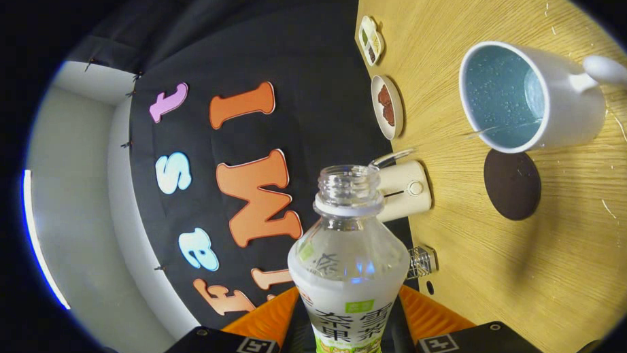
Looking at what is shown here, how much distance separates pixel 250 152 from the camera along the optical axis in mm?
822

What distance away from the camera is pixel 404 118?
47.9cm

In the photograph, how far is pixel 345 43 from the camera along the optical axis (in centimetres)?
76.3

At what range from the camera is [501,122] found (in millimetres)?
112

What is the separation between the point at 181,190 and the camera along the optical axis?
2.926 ft

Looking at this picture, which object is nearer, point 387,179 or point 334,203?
point 334,203

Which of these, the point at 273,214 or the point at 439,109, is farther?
the point at 273,214

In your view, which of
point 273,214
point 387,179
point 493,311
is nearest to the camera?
point 493,311

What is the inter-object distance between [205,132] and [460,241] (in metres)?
0.978

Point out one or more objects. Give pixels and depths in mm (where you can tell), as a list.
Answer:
- small round dish (388, 107)
- white cup (529, 97)
- small clear block (422, 260)
- wooden table (561, 264)
- bottle (349, 270): 85 mm
- small divided dish (371, 39): 478 mm

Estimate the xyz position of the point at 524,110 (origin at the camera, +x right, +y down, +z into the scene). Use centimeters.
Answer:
(16.1, -6.6, 10.8)

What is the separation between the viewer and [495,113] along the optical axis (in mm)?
115

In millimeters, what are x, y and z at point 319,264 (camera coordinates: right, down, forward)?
(2, 44, 90)

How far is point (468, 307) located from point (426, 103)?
1.557ft

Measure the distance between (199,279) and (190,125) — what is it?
836mm

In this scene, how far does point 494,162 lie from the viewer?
8.20 inches

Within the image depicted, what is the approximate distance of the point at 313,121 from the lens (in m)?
0.781

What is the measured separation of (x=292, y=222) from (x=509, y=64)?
78.6 centimetres
